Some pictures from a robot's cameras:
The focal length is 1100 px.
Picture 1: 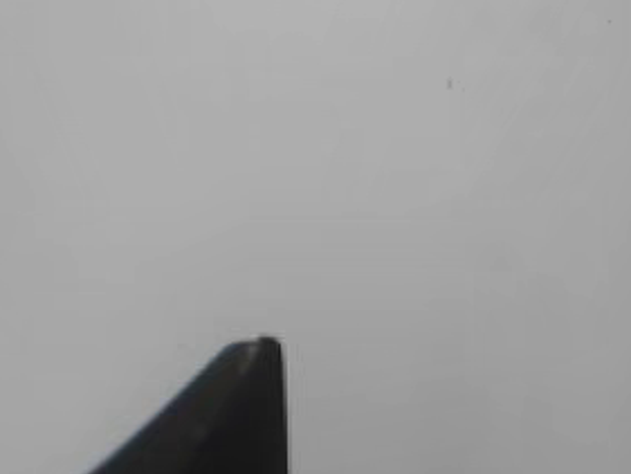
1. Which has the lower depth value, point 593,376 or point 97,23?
I'd say point 593,376.
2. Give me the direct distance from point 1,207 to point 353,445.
Roughly 161 millimetres in a straight line.
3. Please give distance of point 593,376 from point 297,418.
102 millimetres
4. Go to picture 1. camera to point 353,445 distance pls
Somewhere near 369 millimetres.
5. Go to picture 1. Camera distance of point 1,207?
I'd estimate 429 millimetres.
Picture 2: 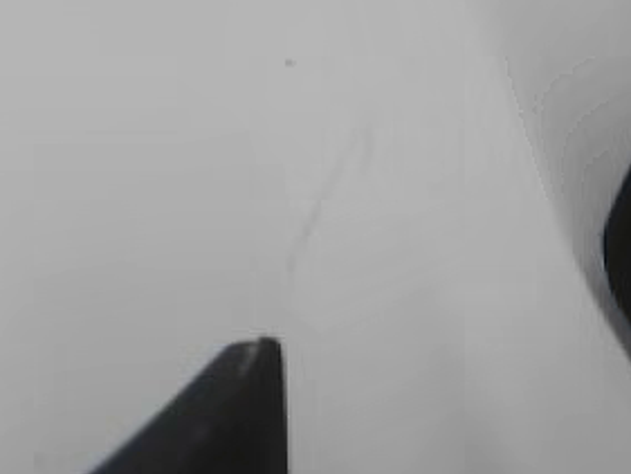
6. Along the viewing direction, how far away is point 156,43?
I'd say 325 millimetres.
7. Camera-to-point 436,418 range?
It's roughly 246 millimetres from the lens.
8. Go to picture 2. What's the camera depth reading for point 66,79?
The depth is 319 millimetres.
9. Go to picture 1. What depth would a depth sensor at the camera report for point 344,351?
Point 344,351 sits about 390 millimetres away.
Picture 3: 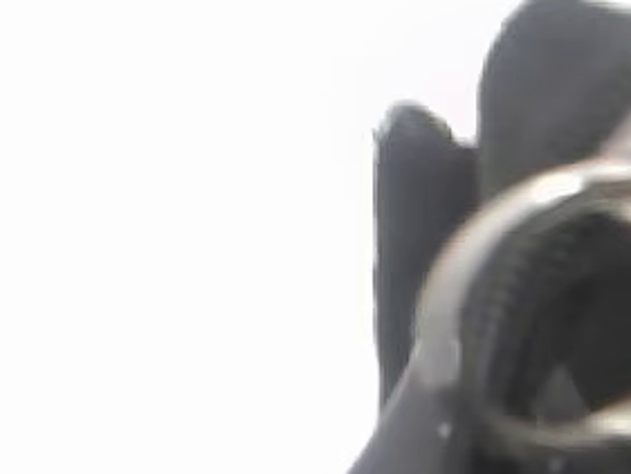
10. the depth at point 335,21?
Depth: 516 millimetres.
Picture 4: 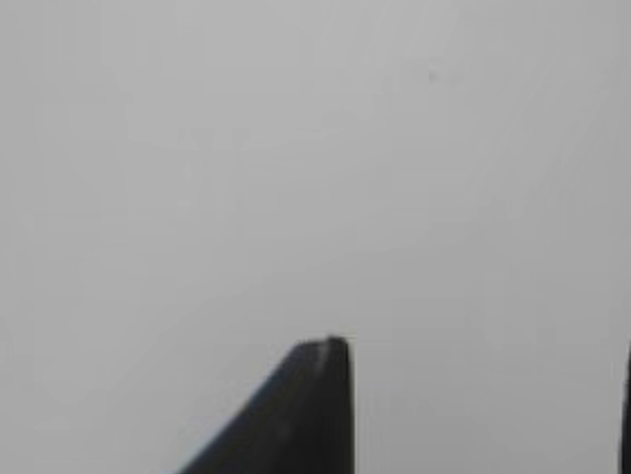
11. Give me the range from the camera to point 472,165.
About 434 millimetres.
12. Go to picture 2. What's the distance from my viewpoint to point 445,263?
271 millimetres, roughly.
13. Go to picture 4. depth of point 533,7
It's about 488 millimetres away.
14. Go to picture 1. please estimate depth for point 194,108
That's 459 millimetres.
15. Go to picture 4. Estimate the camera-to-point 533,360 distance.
I'd estimate 380 millimetres.
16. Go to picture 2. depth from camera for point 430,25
Around 328 millimetres.
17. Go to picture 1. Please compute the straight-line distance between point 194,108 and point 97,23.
Just about 68 millimetres.
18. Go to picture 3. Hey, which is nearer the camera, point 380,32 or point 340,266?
Point 340,266 is closer.
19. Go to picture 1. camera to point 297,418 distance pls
375 millimetres, roughly.
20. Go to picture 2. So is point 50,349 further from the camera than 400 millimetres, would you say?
Nope
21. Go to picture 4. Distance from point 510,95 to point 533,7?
roughly 58 millimetres
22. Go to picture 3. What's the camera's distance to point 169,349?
Point 169,349 sits about 411 millimetres away.
